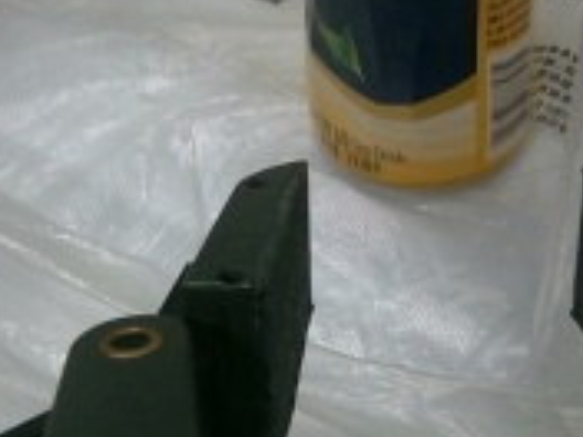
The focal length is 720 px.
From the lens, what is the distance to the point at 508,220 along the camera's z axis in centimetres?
17.2

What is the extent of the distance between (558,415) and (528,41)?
0.272 feet

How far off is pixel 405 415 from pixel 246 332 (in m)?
0.083

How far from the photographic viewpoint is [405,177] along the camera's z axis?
0.176 metres

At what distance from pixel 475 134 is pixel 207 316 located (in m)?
0.110

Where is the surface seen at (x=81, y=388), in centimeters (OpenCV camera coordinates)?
(-1.8, 1.5, 6.6)

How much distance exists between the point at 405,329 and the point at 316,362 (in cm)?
2.1

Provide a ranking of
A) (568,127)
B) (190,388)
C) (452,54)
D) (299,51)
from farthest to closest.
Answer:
(299,51)
(568,127)
(452,54)
(190,388)

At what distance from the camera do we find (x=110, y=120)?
212mm

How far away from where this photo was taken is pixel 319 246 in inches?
6.92

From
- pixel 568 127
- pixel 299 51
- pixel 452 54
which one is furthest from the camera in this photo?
pixel 299 51

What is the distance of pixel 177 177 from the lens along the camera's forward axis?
0.642ft

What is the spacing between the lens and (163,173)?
0.197m

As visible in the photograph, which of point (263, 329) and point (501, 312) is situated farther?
point (501, 312)

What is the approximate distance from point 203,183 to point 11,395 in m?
0.065

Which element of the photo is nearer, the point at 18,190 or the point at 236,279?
the point at 236,279

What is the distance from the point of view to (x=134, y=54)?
0.756ft

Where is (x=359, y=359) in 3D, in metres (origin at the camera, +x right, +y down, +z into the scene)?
(0.015, 0.030, 0.157)

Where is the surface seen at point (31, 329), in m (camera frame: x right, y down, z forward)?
(-0.058, 0.025, 0.174)

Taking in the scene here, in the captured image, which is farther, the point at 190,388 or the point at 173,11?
the point at 173,11

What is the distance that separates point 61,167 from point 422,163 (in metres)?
0.098

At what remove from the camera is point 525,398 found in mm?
145

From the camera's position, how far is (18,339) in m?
0.173
